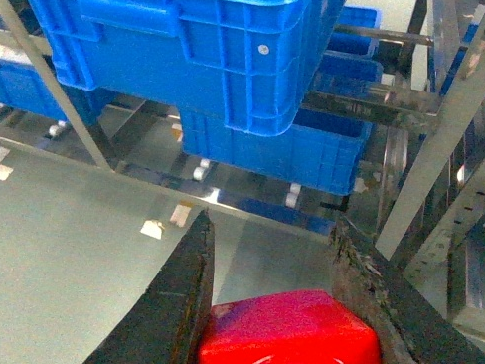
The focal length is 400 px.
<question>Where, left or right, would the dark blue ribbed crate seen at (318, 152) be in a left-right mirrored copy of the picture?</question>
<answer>left</answer>
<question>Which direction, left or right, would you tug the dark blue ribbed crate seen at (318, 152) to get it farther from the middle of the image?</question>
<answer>right</answer>
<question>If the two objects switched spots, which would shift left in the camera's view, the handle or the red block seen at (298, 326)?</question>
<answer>the red block</answer>
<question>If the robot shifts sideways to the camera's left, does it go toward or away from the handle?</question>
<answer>toward</answer>
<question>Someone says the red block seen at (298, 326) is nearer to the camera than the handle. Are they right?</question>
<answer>yes</answer>
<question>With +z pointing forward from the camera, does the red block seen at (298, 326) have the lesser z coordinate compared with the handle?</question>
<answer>yes</answer>
